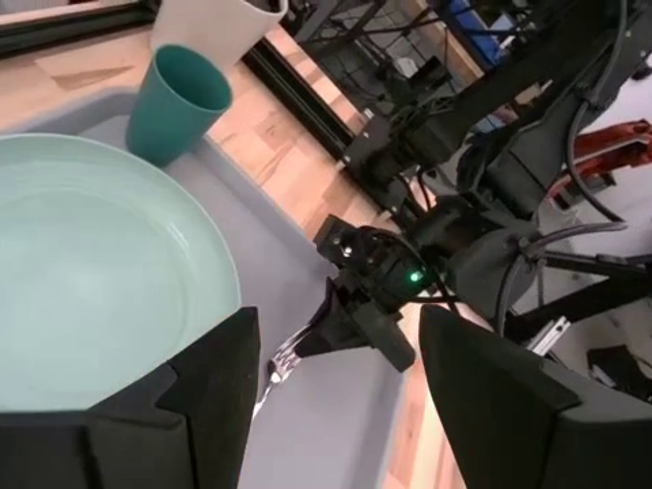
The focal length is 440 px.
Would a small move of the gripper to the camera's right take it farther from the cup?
Yes.
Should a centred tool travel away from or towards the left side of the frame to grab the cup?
Towards.
